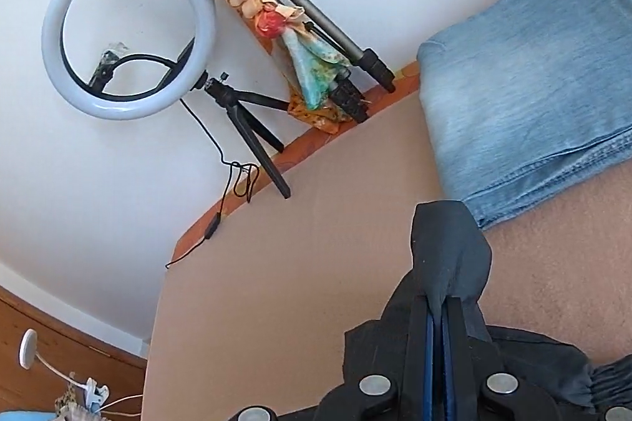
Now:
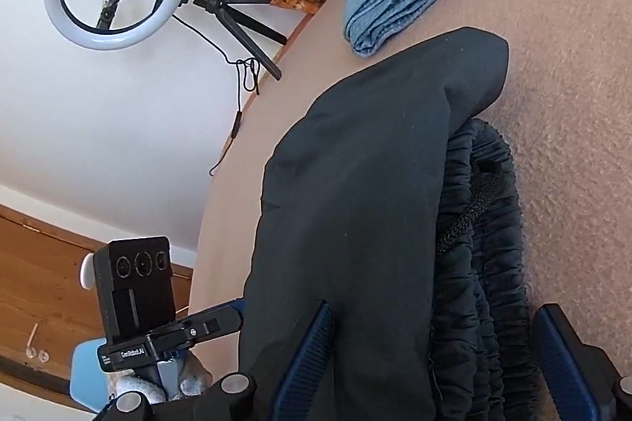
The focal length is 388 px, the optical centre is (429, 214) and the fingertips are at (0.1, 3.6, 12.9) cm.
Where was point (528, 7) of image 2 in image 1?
out of view
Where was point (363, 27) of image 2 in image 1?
[480, 209]
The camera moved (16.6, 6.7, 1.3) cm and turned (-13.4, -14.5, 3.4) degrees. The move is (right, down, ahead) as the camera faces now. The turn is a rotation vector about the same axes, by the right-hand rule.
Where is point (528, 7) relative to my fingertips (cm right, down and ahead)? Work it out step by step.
Same point in image 1: out of view, so can't triangulate
Depth ≈ 18.2 cm
Right of the camera ≈ 5.3 cm
Down from the camera ≈ -11.1 cm
From the fingertips = (right, down, depth) − fingertips = (5.3, -11.1, 18.2) − (0.1, 3.6, 12.9) = (5.2, -14.7, 5.3) cm
Between the fingers? no
